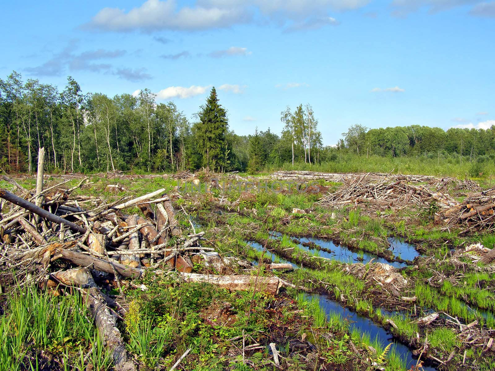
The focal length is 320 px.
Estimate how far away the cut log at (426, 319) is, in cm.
540.2
